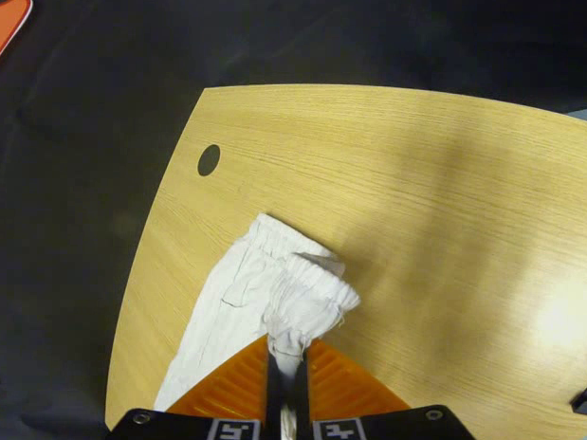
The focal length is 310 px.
how far away is the white trousers at column 231, row 305 from the camera in this shot
A rough figure will do. -> about 31 centimeters
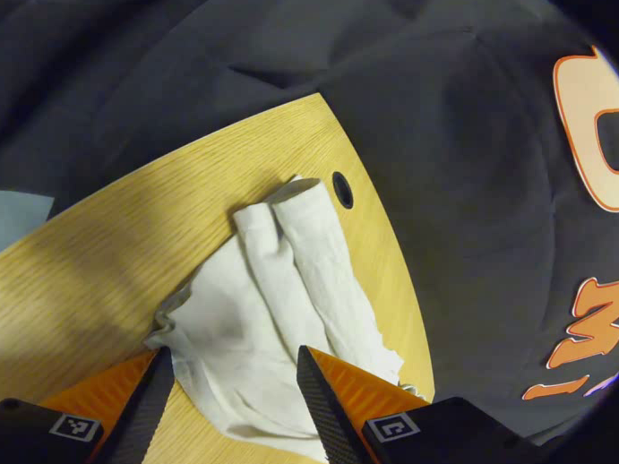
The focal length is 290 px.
how far away is the surface at column 334, row 46 from the camera in this shot
A rough figure will do. -> about 32 centimeters
